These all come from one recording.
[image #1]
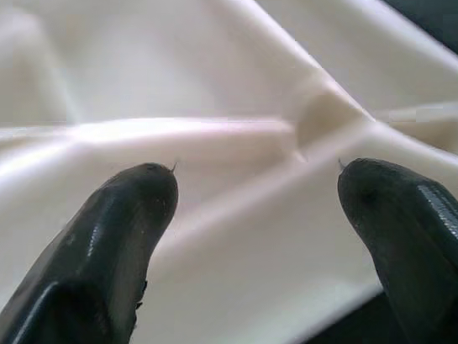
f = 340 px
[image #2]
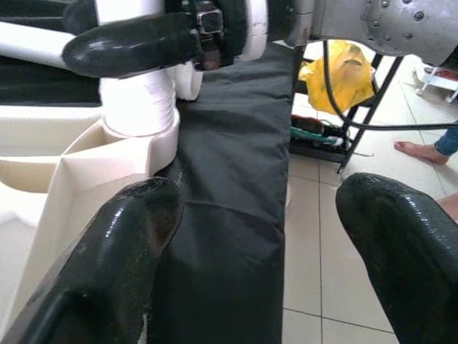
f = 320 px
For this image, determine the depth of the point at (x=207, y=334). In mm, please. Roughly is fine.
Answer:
The camera is 196mm from the point at (x=207, y=334).
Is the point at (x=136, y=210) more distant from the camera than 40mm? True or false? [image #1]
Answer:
True.
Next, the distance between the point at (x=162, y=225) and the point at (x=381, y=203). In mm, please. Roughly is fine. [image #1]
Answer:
~55mm
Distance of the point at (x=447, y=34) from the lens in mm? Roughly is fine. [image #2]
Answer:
Approximately 177mm.
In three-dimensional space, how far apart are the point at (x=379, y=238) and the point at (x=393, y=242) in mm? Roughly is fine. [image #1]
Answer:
About 6mm, straight-line.
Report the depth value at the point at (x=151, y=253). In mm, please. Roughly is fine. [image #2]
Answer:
Maybe 80mm.
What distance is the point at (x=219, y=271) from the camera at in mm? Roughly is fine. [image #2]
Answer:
The depth is 221mm.
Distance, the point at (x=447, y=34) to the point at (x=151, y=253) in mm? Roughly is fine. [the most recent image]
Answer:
Just about 195mm.
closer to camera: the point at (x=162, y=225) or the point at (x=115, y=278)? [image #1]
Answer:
The point at (x=115, y=278).
